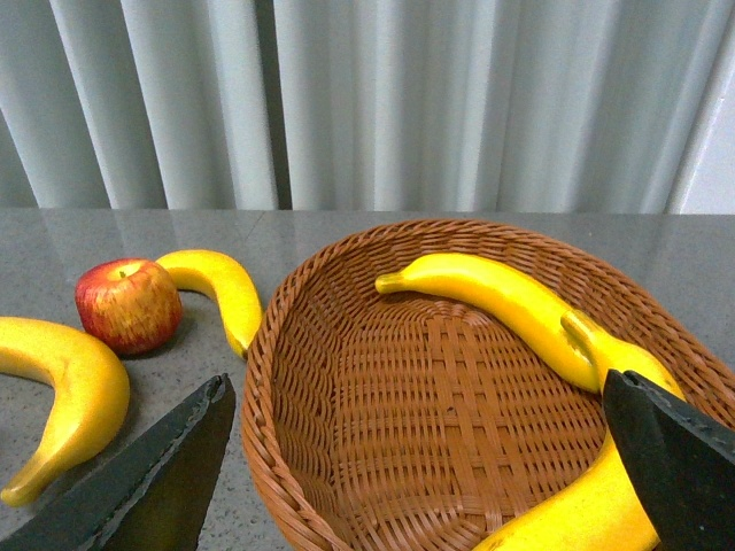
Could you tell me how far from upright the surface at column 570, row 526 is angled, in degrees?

80°

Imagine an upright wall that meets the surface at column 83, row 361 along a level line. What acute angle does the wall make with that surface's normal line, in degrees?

8°

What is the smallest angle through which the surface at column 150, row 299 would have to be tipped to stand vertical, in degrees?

19°

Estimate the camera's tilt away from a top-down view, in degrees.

61°

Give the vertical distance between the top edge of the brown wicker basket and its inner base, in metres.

0.057 m

